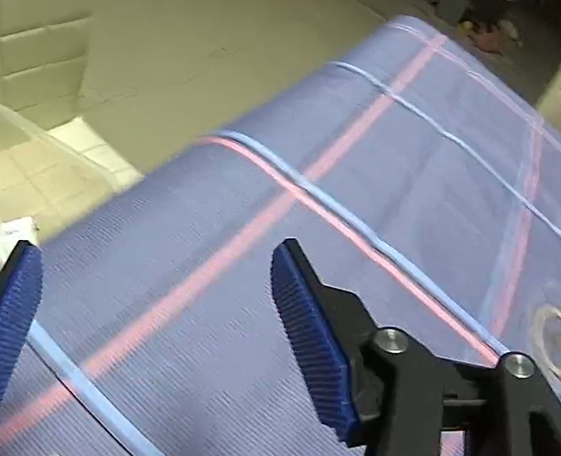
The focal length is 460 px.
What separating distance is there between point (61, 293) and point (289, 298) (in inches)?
4.89

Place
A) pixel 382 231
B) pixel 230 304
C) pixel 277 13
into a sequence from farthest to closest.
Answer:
pixel 277 13 > pixel 382 231 > pixel 230 304

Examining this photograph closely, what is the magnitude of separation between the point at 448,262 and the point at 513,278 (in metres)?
0.065

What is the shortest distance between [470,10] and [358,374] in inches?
133.21

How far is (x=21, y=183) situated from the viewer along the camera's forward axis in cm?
47.9

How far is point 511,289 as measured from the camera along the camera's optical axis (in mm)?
301

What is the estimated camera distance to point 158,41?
62.35 inches

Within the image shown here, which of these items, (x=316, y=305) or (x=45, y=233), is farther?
(x=45, y=233)

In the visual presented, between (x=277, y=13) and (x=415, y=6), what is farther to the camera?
(x=415, y=6)

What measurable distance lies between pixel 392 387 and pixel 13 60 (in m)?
0.558

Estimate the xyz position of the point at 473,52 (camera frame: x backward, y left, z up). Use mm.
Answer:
(-2679, -1314, 1037)

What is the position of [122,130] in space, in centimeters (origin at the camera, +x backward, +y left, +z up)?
(-127.5, 45.9, 28.1)

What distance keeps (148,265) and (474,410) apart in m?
0.168

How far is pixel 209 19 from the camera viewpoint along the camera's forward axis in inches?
70.58

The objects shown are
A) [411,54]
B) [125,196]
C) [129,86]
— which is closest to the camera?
[125,196]

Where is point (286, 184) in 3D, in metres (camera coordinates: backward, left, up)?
(-0.278, -0.004, 0.026)

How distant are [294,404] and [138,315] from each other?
0.268ft

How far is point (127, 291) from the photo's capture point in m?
0.202

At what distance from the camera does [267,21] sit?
1946 millimetres

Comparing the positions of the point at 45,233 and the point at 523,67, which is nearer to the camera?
the point at 45,233

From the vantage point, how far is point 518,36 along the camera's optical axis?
10.761 ft

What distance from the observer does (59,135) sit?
0.613 meters

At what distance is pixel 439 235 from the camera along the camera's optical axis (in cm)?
30.4
